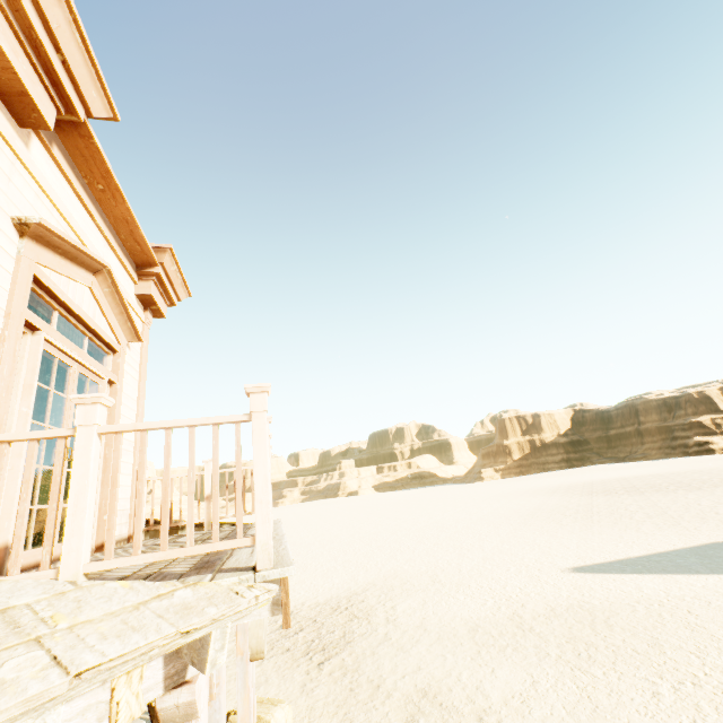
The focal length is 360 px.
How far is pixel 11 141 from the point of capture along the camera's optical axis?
3.09 metres

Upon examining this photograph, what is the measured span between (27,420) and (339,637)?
385 inches

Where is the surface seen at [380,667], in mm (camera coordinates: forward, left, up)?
(7867, -406, -6650)

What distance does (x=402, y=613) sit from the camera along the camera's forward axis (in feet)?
35.2

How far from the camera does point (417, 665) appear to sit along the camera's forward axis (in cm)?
770

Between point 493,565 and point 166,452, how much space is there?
1605 centimetres

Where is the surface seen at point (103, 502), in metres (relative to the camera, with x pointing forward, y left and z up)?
(4.51, 3.22, -1.75)

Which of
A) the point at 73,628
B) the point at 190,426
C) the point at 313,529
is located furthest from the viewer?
the point at 313,529

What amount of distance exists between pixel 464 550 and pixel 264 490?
18.9 metres

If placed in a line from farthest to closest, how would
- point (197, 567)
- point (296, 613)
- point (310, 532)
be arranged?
point (310, 532) → point (296, 613) → point (197, 567)

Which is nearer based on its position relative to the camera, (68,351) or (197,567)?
(197,567)

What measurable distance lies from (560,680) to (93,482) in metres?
8.50

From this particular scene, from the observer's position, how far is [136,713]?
1467 millimetres

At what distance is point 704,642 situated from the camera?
23.4ft

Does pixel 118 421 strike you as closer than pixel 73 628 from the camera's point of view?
No

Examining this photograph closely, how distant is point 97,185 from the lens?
441 centimetres

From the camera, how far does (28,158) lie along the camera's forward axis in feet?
10.9

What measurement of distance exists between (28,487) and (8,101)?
330 cm

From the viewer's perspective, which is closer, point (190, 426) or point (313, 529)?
point (190, 426)

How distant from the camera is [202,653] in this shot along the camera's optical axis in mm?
1575

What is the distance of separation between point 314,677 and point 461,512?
1151 inches

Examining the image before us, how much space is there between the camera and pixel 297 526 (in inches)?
1640

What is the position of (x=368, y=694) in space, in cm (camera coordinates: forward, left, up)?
(692, -14, -637)
